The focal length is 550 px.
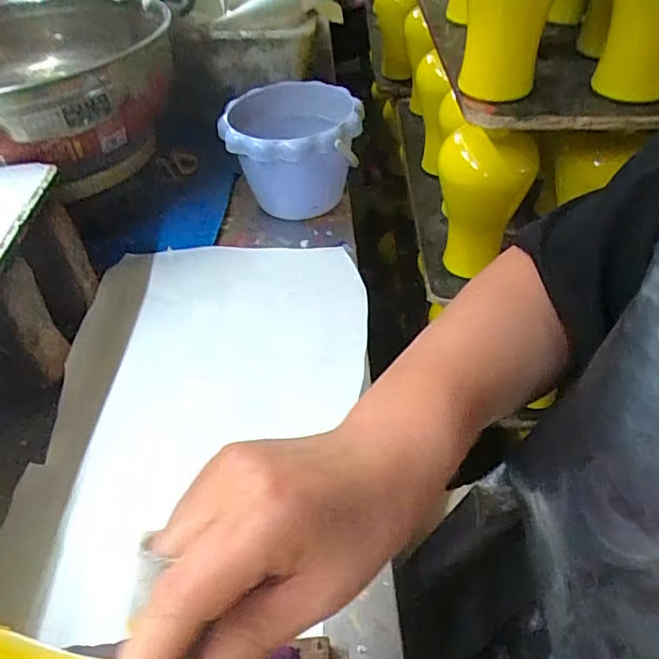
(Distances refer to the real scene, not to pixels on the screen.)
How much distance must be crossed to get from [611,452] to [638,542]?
3.4 centimetres

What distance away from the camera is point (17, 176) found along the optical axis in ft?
1.581

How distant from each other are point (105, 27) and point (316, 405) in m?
0.526

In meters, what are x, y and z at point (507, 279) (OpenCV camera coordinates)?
(0.111, -0.031, 0.338)

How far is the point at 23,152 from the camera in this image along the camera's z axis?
49.3cm

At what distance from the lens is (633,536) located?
0.687 ft

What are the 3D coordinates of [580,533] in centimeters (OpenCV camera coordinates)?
(10.5, 8.5, 22.7)

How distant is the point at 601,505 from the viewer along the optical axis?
0.728 ft

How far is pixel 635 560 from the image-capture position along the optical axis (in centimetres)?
20.7

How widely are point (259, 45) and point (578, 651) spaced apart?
2.555 ft

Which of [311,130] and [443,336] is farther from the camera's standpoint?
[311,130]

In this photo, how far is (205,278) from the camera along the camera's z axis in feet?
1.899

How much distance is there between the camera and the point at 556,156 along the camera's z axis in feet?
1.832

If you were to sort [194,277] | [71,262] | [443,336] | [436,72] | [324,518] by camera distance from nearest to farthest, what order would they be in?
[324,518] → [443,336] → [71,262] → [194,277] → [436,72]

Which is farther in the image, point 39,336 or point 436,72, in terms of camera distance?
point 436,72

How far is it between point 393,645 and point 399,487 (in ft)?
0.519

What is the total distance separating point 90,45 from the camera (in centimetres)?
69.3

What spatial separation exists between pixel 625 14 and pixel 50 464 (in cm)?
61.0

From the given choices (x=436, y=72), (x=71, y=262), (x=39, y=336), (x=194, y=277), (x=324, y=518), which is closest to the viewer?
(x=324, y=518)

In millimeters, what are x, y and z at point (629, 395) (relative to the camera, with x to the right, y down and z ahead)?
(120, 26, 219)

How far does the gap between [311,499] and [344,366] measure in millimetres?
323

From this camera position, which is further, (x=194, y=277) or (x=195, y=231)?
(x=195, y=231)

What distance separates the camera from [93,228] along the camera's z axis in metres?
0.612
